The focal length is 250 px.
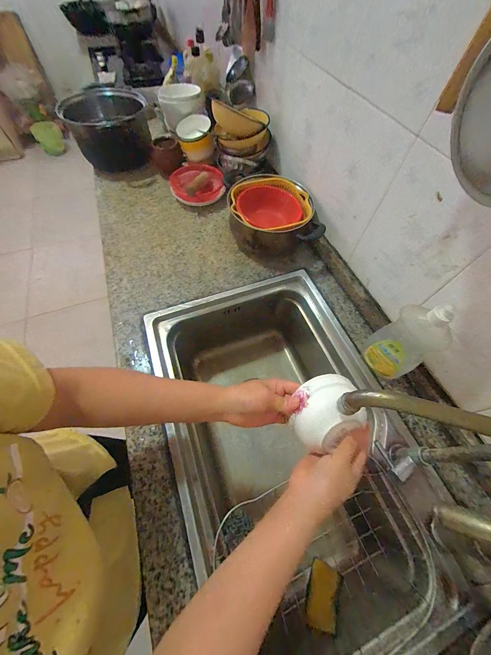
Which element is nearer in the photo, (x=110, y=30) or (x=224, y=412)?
(x=224, y=412)

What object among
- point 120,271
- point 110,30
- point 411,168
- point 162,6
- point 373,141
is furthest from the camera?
point 110,30

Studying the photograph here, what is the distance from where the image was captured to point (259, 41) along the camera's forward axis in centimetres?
69.4

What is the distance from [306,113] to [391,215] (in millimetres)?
390

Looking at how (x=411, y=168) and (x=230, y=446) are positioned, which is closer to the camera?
(x=411, y=168)

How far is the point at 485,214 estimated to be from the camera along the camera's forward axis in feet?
1.103

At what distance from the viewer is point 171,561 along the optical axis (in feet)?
1.377

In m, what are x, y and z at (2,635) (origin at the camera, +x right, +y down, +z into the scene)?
(-0.165, 0.208, 0.186)

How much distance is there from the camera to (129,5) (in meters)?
1.376

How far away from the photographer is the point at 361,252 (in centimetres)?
59.3

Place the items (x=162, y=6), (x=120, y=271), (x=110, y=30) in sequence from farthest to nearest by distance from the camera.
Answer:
(x=110, y=30) > (x=162, y=6) > (x=120, y=271)

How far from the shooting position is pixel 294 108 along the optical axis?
663 millimetres

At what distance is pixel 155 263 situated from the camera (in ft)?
2.343

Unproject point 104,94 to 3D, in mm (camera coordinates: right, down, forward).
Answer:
(-538, -895, 905)

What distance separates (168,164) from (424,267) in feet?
3.140

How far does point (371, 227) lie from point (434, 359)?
0.991 ft

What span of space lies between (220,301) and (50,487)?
46.4 cm

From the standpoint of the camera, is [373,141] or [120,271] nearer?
[373,141]

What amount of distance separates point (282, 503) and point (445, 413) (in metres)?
0.201

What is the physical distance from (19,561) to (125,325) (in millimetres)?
454

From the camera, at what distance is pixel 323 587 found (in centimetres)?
47.4

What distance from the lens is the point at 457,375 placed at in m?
0.461

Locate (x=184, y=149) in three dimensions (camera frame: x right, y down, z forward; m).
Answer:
(-0.221, -0.648, 0.866)
